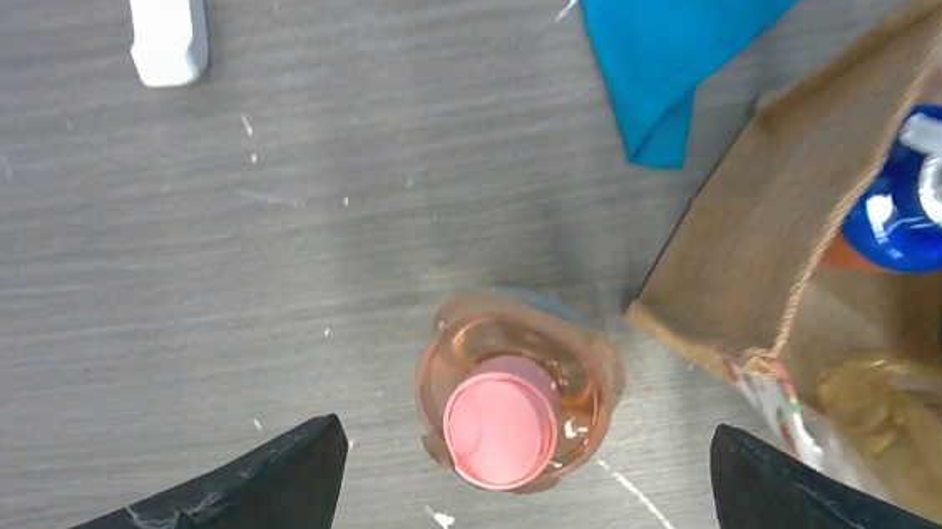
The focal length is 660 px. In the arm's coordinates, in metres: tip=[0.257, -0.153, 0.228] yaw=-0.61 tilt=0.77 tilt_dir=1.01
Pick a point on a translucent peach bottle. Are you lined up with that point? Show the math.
Translucent peach bottle: at (569, 395)
Going straight down, the gripper lands at: (528, 424)
Offset right in the image ≈ 0.011 m
Offset up in the image ≈ 0.002 m
Image right, in the arm's axes = (cos(yaw), sin(yaw)) = (cos(-0.61), sin(-0.61)) = (0.820, -0.573)
Image up, in the arm's axes = (-sin(yaw), cos(yaw)) = (0.573, 0.820)
Move = offset right · image right + offset up · image up = 0.011 · (0.820, -0.573) + 0.002 · (0.573, 0.820) = (0.010, -0.005) m
Target = tip + move = (0.257, -0.153) + (0.010, -0.005) = (0.267, -0.158) m
Length of the move = √(0.010² + (-0.005)²) = 0.011 m
Lined up (within 0.02 m)? 0.011 < 0.02, so yes
